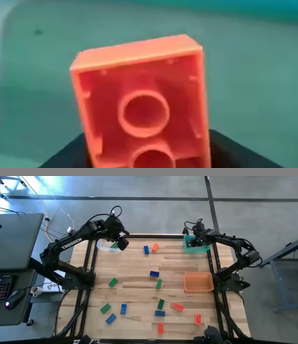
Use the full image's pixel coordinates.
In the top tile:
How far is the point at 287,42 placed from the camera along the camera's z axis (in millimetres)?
162

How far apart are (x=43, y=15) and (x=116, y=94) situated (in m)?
0.089

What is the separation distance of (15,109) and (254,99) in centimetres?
11.5

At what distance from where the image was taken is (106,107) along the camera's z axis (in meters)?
0.083

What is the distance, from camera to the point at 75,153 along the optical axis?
0.084 meters

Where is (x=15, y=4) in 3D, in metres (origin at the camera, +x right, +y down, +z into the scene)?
(-0.064, -0.038, 0.150)

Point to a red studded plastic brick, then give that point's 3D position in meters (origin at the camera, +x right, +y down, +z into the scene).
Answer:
[145, 147], at (-0.001, 0.016, 0.083)

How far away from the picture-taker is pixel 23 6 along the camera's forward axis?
150mm

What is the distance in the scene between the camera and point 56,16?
0.499ft

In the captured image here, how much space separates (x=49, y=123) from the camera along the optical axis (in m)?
0.151

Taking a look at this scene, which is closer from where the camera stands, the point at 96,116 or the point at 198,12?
the point at 96,116

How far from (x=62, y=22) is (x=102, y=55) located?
0.077 metres

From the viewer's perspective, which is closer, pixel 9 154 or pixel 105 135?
pixel 105 135

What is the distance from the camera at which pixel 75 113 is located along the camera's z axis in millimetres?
152

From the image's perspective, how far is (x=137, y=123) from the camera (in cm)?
8.3

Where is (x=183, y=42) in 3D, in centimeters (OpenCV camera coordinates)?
(0.9, -1.1, 8.6)

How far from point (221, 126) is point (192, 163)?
7.3 centimetres
